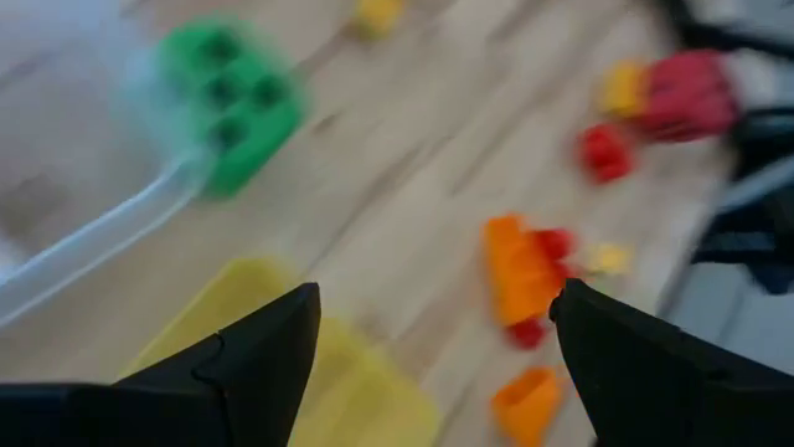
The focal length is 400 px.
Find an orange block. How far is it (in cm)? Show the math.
Position in the image: (522, 273)
Endpoints: (514, 215), (533, 316)
Size in the image = √((533 - 514)² + (316 - 215)²) = 103 px
Actual size ≈ 9.8 cm
Distance = focal length · actual size / size in the image = 400 · 9.8 / 103 = 38.1 cm
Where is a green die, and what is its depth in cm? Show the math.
Position in the image: (227, 76)
Endpoints: (188, 117), (290, 78)
Size in the image = √((290 - 188)² + (117 - 78)²) = 109 px
Actual size ≈ 6.0 cm
Distance = focal length · actual size / size in the image = 400 · 6.0 / 109 = 22.0 cm
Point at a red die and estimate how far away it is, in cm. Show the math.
Position in the image: (687, 113)
Endpoints: (674, 56), (692, 138)
Size in the image = √((692 - 674)² + (138 - 56)²) = 84 px
Actual size ≈ 9.7 cm
Distance = focal length · actual size / size in the image = 400 · 9.7 / 84 = 46.2 cm
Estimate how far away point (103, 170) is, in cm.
25.6
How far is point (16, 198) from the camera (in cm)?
23.6
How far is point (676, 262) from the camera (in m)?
0.54
